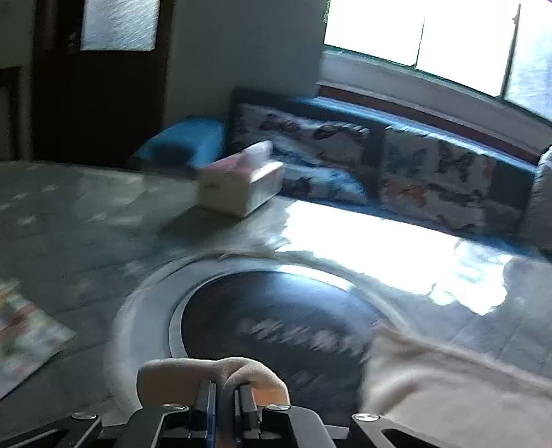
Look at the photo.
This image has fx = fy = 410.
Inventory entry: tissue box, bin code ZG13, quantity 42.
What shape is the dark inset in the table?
Round

Quick check: how far is the tissue box at pixel (241, 184) from the cream garment at pixel (469, 410)?
Approx. 39.8 centimetres.

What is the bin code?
ZG13

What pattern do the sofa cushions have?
A mottled, floral-like print

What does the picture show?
A gripper holds a piece of beige cloth over a dark table with a round inset, with a tissue box and a blue sofa with cushions behind.

Estimate the camera's range to the cream garment at pixel (469, 410).
Approx. 29.8 centimetres.

